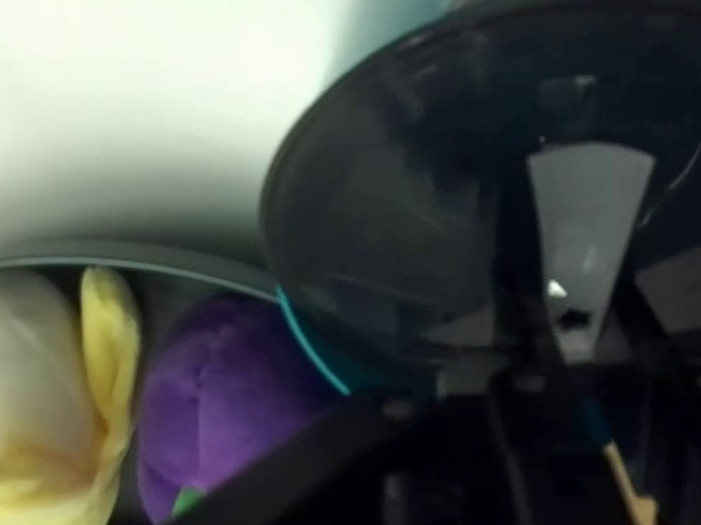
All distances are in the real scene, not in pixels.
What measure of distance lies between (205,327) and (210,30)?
77 mm

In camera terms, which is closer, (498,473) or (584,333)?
(498,473)

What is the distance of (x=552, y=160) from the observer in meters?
0.14

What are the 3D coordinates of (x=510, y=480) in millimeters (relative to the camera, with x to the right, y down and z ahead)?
(17, 24, 101)

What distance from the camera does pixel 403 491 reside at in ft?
0.38

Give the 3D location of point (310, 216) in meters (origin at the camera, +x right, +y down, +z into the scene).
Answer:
(-0.007, -0.008, 0.155)

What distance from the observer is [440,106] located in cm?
13.9

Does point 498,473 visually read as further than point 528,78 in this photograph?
No

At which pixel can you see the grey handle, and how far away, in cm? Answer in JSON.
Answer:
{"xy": [589, 193], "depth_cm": 14.2}

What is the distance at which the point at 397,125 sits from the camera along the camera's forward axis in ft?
0.47

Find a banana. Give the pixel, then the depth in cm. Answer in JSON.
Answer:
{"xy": [10, 365], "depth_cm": 25.0}

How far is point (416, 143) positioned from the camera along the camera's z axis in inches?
5.63

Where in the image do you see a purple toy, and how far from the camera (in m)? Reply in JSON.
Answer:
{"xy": [225, 389], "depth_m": 0.231}

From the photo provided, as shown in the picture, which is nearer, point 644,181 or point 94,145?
point 644,181

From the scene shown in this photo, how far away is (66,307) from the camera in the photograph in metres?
0.26

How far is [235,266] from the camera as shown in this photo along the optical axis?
10.07 inches

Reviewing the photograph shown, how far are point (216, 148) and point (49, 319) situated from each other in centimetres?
6.5

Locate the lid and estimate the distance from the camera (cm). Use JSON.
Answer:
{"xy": [390, 212], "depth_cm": 15.2}

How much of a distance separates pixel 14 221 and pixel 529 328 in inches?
7.55

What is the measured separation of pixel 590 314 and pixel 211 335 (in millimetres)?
117

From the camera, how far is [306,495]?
4.10 inches
